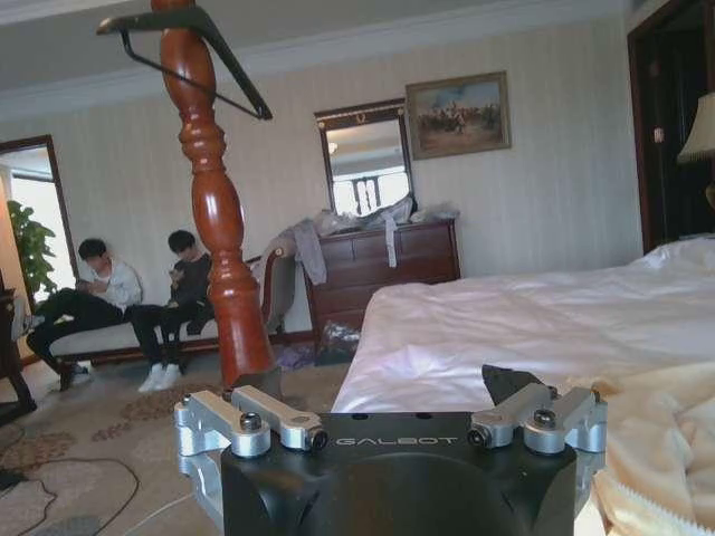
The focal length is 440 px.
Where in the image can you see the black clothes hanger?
[196,46]

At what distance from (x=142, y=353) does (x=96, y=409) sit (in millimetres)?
530

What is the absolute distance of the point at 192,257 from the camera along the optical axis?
3.68 m

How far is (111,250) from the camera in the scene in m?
3.96

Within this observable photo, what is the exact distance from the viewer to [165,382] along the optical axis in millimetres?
3078

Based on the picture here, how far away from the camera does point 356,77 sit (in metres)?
3.64

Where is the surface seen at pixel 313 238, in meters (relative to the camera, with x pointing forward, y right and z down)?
(3.280, -0.343, -0.268)

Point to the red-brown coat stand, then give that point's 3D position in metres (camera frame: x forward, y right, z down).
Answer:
(218,223), at (0.718, -0.230, -0.083)

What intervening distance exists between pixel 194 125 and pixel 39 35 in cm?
331.4

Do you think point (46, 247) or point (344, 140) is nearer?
point (344, 140)

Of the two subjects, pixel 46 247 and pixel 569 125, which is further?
pixel 46 247

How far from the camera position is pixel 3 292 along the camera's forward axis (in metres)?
2.93

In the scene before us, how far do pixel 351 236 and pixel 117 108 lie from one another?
2418 millimetres

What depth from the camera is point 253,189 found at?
3800 millimetres

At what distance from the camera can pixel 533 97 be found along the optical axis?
11.671 ft

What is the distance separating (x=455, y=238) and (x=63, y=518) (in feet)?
8.86

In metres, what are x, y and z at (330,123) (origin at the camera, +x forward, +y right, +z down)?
(3.635, -0.243, -1.250)

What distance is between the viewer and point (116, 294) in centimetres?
377.9

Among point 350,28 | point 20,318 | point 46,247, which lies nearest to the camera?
point 20,318
